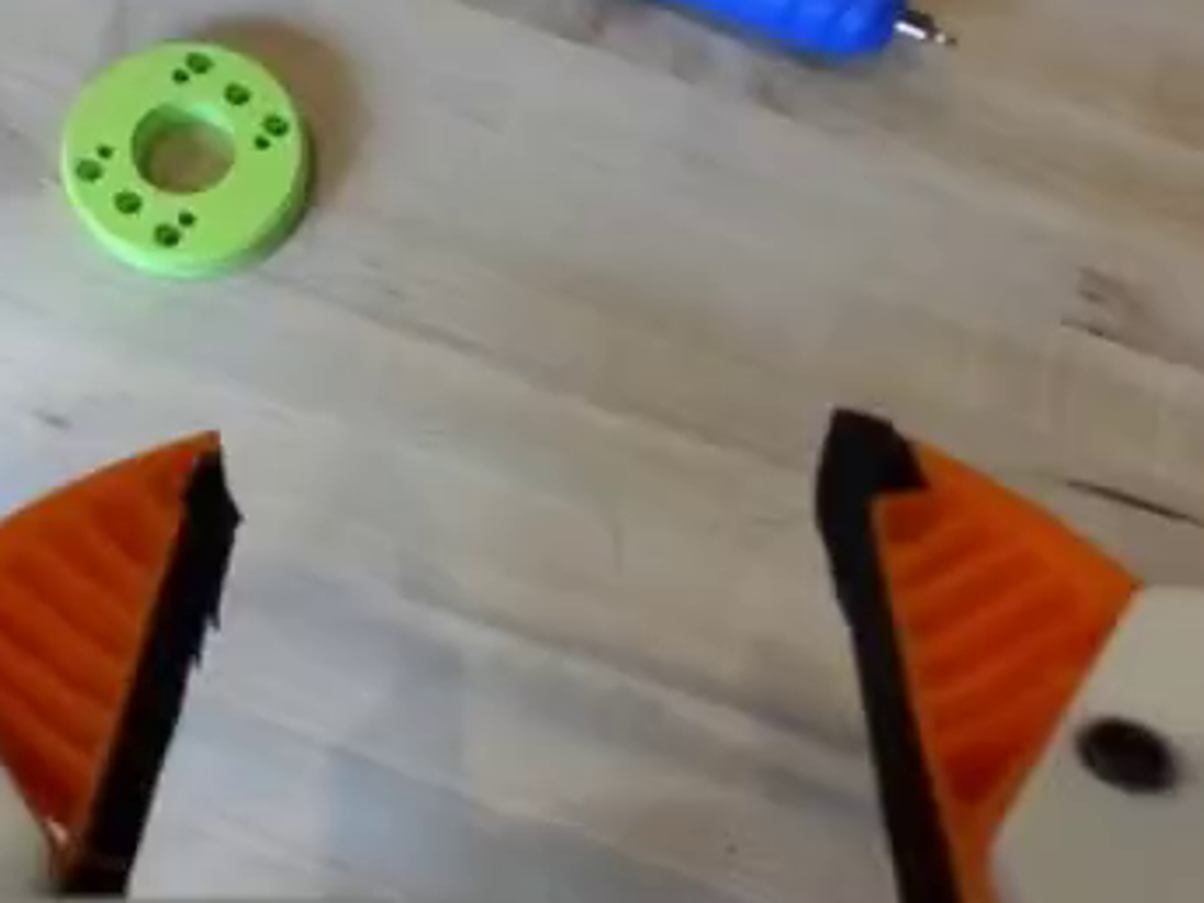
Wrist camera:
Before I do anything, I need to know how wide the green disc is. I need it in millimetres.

89 millimetres

